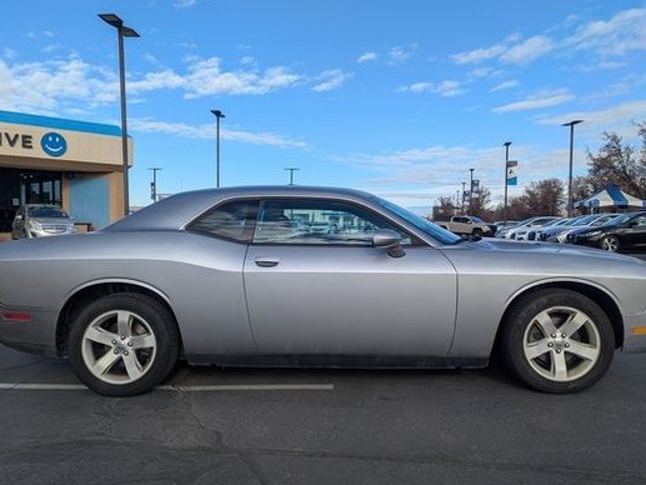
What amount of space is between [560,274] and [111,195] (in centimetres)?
2737

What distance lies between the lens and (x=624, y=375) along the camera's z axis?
460 cm

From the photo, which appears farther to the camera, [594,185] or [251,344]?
[594,185]

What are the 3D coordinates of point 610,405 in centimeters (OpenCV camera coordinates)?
(199, 113, 391)

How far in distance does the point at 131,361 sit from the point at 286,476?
5.47ft

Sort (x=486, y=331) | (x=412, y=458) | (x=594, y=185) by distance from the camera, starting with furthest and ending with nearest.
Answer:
(x=594, y=185) → (x=486, y=331) → (x=412, y=458)

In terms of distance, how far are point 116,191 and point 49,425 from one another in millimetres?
26612

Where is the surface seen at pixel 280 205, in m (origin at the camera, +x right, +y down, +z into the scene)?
(-0.32, -0.28, 4.29)

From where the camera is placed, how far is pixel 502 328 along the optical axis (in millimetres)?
4067

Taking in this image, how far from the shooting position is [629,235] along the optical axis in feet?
61.1

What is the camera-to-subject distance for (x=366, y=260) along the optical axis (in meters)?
3.96

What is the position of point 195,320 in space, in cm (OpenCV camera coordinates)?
(-90, 55, 399)

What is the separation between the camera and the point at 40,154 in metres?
25.3

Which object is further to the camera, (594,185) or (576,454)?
(594,185)

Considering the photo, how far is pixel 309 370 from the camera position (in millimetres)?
4724

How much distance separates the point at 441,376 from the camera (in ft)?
14.8

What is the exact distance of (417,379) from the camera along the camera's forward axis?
14.6ft

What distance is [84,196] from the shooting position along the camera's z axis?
2827 cm

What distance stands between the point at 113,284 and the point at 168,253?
511 mm

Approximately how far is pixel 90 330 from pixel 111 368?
12.7 inches

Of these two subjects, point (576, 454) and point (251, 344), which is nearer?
point (576, 454)

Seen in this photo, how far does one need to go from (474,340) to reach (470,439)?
78cm

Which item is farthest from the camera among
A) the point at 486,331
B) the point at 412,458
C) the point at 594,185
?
the point at 594,185
